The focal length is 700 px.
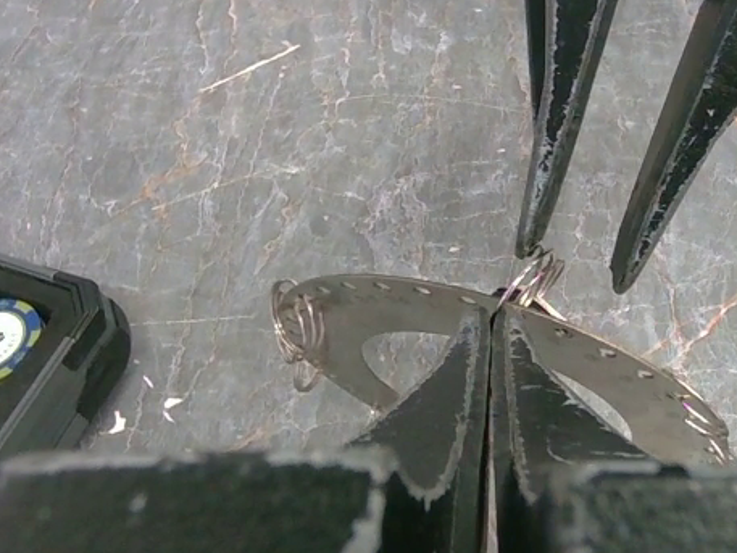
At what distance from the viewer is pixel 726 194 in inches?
14.61

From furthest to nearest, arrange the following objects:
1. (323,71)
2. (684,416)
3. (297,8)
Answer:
(297,8), (323,71), (684,416)

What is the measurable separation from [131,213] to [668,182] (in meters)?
0.34

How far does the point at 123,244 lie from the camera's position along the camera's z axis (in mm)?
408

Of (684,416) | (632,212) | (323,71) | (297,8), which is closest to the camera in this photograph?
(632,212)

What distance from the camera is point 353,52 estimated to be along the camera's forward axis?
0.46 m

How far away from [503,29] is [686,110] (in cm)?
36.2

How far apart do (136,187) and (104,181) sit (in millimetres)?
20

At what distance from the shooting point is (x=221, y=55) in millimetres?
470

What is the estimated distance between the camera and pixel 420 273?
1.228 ft

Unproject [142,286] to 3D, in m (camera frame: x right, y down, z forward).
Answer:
(-0.115, 0.004, 0.393)

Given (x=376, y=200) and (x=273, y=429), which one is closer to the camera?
(x=273, y=429)

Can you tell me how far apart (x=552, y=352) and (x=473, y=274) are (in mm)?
214

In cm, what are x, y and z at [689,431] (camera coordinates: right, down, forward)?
(8.0, 3.9, 16.5)

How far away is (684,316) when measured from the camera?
341 mm

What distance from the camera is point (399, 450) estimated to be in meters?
0.08

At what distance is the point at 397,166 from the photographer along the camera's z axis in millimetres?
410

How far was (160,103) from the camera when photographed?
17.89 inches

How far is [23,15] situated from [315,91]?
0.702 feet

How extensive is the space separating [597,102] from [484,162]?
0.281ft

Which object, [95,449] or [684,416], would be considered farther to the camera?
[95,449]

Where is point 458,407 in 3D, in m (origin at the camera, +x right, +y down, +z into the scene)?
(0.013, 0.018, 0.096)

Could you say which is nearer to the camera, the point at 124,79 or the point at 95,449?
the point at 95,449
